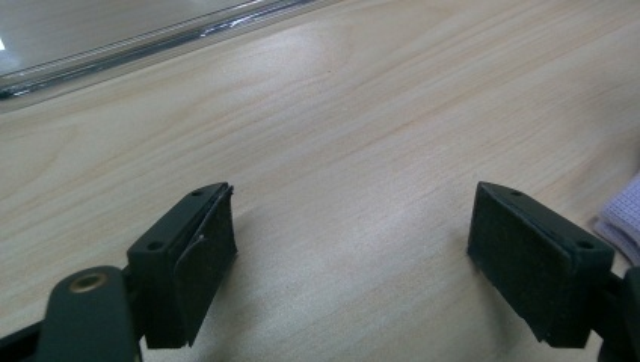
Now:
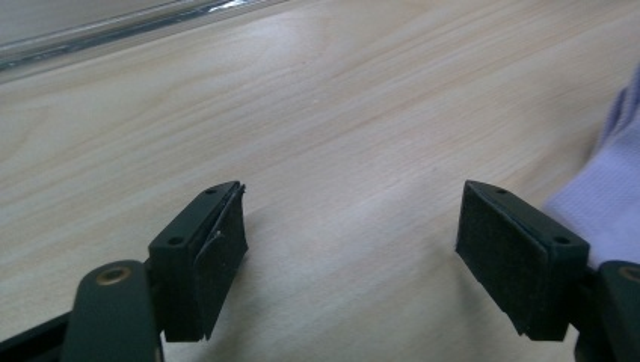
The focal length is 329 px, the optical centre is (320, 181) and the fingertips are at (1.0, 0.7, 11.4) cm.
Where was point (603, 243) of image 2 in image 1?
out of view
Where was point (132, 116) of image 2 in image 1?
[159, 131]
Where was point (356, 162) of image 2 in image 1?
[391, 170]
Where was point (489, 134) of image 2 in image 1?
[530, 137]
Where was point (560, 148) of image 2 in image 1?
[610, 148]
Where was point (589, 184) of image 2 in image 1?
out of view
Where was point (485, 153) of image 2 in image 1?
[528, 156]
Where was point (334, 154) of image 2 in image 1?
[367, 163]
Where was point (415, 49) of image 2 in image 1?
[444, 52]
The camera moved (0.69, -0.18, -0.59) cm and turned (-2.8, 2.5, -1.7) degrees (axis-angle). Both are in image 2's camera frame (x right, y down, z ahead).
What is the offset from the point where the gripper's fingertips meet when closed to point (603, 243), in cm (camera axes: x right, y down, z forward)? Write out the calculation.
Same point in image 1: out of view, so can't triangulate
Depth ≈ 10.0 cm
Right of the camera = (x - centre x) × depth / focal length = (603 - 320) × 10.0 / 329 = 8.6 cm
Down from the camera = (y - centre y) × depth / focal length = (243 - 181) × 10.0 / 329 = 1.9 cm
From the fingertips = (right, down, depth) - fingertips = (8.6, 1.9, 10.0) - (1.0, 0.7, 11.4) = (7.6, 1.2, -1.4) cm
Between the fingers? no
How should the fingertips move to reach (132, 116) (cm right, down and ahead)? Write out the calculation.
Same point in image 1: (159, 131)
Lens distortion: small
Without the rotation = (159, 131) rotated by (2.8, -2.5, 1.7) degrees = (141, 108)
Disparity in x = 141 - 132 = 9 px, too small to triangulate
Depth ≈ 12.9 cm
Right of the camera = (x - centre x) × depth / focal length = (132 - 320) × 12.9 / 329 = -7.4 cm
Down from the camera = (y - centre y) × depth / focal length = (116 - 181) × 12.9 / 329 = -2.5 cm
From the fingertips = (right, down, depth) - fingertips = (-7.4, -2.5, 12.9) - (1.0, 0.7, 11.4) = (-8.4, -3.2, 1.5) cm
Between the fingers? no
